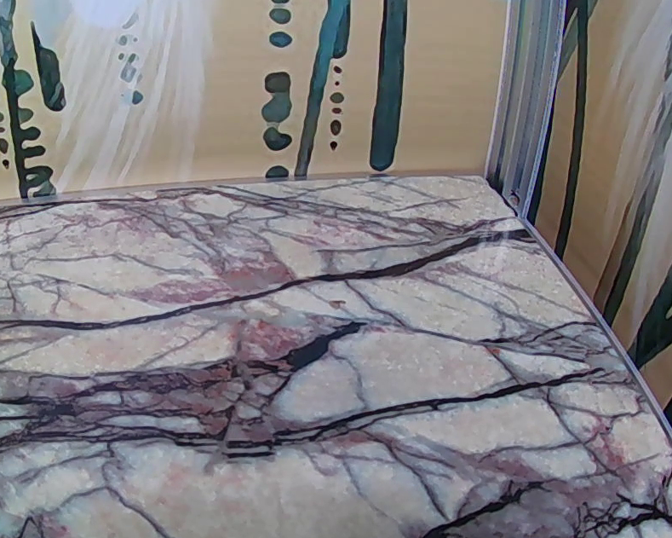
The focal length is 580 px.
(1) What's the front-to-back distance from the spot at (73,455) to the spot at (377,199), relative to the camera (centimetres)?
Solution: about 19.5 centimeters
(2) Tell me how far into the scene the spot at (452,147) sits, measured from the camera. (Unit: centimetres)
Solution: about 48.4 centimeters
(3) So which is further, the spot at (136,14) or the spot at (455,83)?
Solution: the spot at (455,83)
(4) Not the pixel distance, the real one: how far is the spot at (136,14) from the spot at (66,463) (centimetres)?
Solution: about 30.1 centimeters
